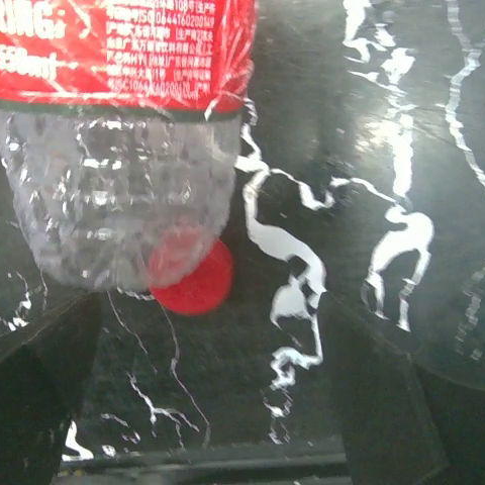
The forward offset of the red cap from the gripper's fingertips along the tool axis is 0.8 centimeters.
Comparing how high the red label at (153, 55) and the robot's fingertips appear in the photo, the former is higher.
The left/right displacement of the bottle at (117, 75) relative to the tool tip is 1.7 centimeters to the left.
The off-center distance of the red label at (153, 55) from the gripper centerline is 1.0 centimeters to the left.
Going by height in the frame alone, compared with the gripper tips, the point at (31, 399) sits lower.
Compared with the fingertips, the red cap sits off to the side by 0.7 centimeters to the left.
